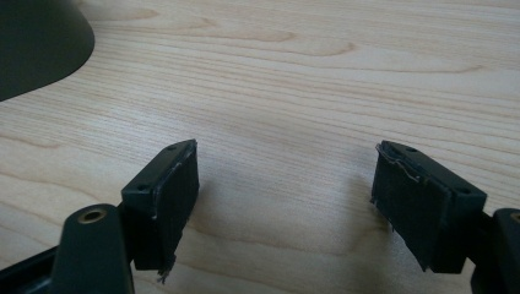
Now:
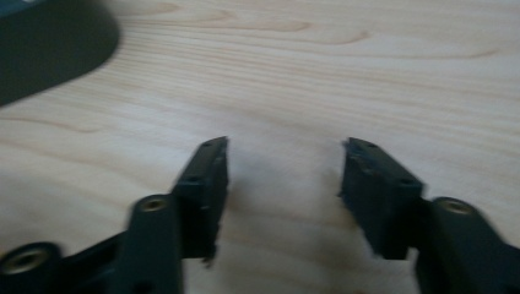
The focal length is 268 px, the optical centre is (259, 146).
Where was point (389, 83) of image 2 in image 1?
[377, 97]
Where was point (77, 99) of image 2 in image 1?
[39, 110]
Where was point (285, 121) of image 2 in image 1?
[269, 137]
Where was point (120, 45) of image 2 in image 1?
[92, 53]
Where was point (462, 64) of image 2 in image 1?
[449, 79]
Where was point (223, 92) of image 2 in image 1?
[203, 104]
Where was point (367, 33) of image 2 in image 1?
[353, 45]
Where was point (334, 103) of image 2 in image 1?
[321, 117]
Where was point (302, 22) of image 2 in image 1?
[287, 33]
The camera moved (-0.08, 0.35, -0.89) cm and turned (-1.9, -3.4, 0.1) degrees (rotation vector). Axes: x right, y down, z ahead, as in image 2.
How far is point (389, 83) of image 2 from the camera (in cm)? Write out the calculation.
Same point in image 1: (377, 97)
Lens distortion: small
With the camera's turn undone = (377, 97) rotated by (1.9, 3.4, -0.1) degrees = (397, 86)
Parallax in x = 397 − 389 = 8 px, too small to triangulate
Depth ≈ 13.1 cm
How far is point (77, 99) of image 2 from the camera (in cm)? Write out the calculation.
Same point in image 1: (39, 110)
Lens distortion: small
With the camera's turn undone = (39, 110) rotated by (1.9, 3.4, -0.1) degrees = (63, 103)
Parallax in x = 63 − 77 = -14 px
Pixels from centre = 63 − 259 = -196 px
Depth = (focal length × move right − pixels from centre × move ahead) ÷ parallax = (268 × (-0.08) − (-196) × (-0.89)) ÷ (-14) = (-21.44 − 174.44) ÷ (-14) = -195.88 ÷ (-14) = 14.0 cm
